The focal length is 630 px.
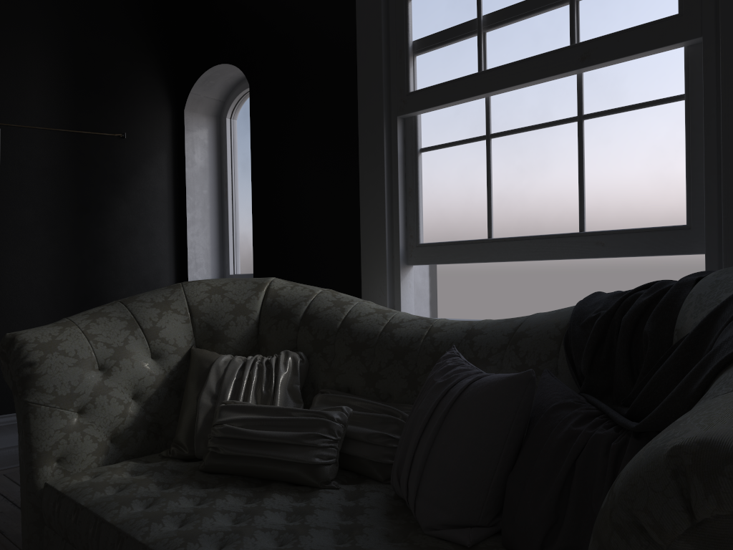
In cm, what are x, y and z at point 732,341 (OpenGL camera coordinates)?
(61, -9, -105)

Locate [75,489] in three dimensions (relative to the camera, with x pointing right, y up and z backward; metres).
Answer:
(-0.98, -0.68, -2.13)

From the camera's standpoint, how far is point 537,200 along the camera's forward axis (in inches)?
104

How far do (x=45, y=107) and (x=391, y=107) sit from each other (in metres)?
2.43

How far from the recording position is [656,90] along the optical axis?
7.52 ft

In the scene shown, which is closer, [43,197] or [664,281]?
[664,281]

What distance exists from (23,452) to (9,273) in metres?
2.00

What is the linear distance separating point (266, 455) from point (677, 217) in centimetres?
164

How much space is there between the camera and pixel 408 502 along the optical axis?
70.3 inches

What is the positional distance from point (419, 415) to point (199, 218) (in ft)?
11.1

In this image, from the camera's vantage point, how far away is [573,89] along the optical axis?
252 centimetres

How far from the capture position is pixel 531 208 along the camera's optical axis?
266 centimetres

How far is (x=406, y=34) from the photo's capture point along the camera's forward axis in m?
3.02

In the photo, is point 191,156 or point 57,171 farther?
point 191,156

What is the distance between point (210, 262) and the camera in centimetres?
484

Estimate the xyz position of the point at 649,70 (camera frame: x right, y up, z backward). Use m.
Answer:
(1.03, 0.79, -2.31)

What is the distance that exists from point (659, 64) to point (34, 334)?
253 centimetres

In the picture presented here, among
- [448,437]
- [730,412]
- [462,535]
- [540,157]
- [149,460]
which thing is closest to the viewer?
[730,412]

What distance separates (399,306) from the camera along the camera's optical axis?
10.1 feet

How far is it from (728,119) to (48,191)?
12.5ft

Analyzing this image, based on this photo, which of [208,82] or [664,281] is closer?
[664,281]

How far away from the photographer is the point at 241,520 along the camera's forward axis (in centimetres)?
181

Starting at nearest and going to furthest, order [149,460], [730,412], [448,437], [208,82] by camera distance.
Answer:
[730,412] < [448,437] < [149,460] < [208,82]
